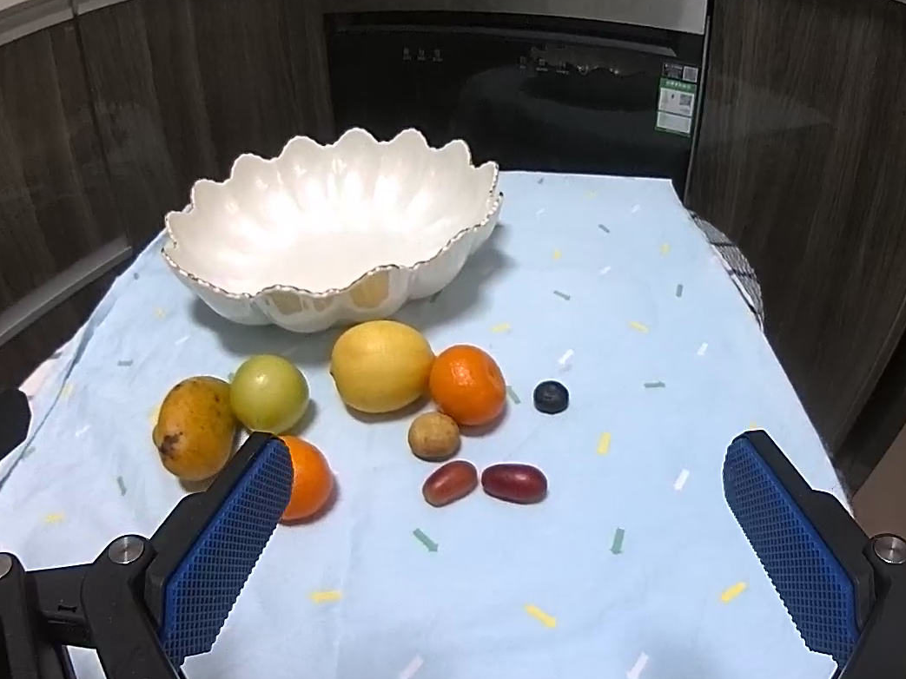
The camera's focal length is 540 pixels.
With respect to the white scalloped bowl located at [318, 236], where is the blueberry located at [550, 397] in depth from the camera: closer or farther?
Answer: closer
To be at the white scalloped bowl located at [318, 236], must the green fruit located at [270, 393] go farther from the camera or closer to it?
Answer: farther
For the lemon located at [380, 362] to reach the location of the white scalloped bowl located at [318, 236], what distances along the camera's left/right, up/down and forward/back are needed? [m] Use signs: + is right and down and forward.
Answer: [-0.106, -0.086, 0.188]
